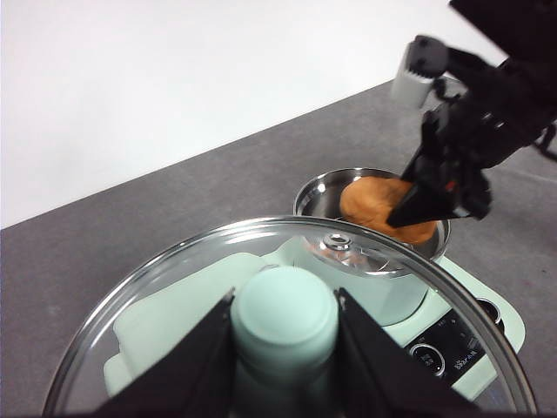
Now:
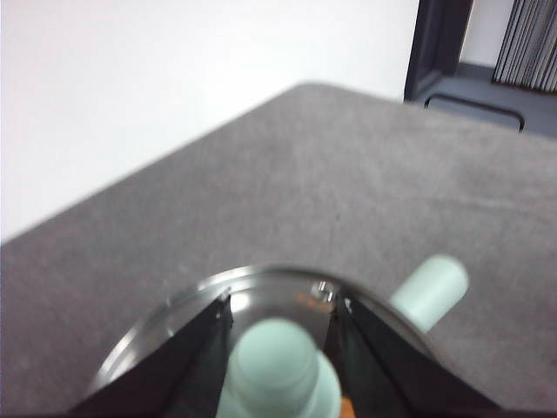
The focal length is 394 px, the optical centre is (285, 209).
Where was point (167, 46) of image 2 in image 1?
[323, 37]
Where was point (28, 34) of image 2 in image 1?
[250, 26]
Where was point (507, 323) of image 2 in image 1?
[520, 247]
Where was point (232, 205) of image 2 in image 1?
[348, 151]
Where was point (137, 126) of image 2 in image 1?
[294, 90]
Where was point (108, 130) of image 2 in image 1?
[277, 90]
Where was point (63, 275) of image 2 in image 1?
[246, 173]
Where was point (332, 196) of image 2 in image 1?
hidden
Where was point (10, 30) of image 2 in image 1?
[241, 22]
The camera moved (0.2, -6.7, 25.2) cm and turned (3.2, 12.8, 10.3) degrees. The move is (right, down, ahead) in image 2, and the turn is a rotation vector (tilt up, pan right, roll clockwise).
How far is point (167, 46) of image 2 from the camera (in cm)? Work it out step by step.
Match in image 1: (323, 37)
Lens distortion: small
With the camera's turn undone = (323, 37) rotated by (-3.2, -12.8, -10.3) degrees = (206, 65)
Shift in x = 206 − 167 = 39 px
Pixels from centre = 206 − 285 = -79 px
Depth = (focal length × move right − pixels from centre × move ahead) ÷ shift = (394 × 0.2 − (-79) × 25.2) ÷ 39 = (78.8 − (-1990.8)) ÷ 39 = 2069.6 ÷ 39 = 53.1 cm
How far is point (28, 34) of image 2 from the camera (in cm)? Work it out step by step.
Match in image 1: (250, 26)
Lens distortion: small
With the camera's turn undone = (250, 26) rotated by (-3.2, -12.8, -10.3) degrees = (128, 60)
Shift in x = 128 − 28 = 100 px
Pixels from centre = 128 − 285 = -157 px
Depth = (focal length × move right − pixels from centre × move ahead) ÷ shift = (394 × 0.2 − (-157) × 25.2) ÷ 100 = (78.8 − (-3956.4)) ÷ 100 = 4035.2 ÷ 100 = 40.4 cm
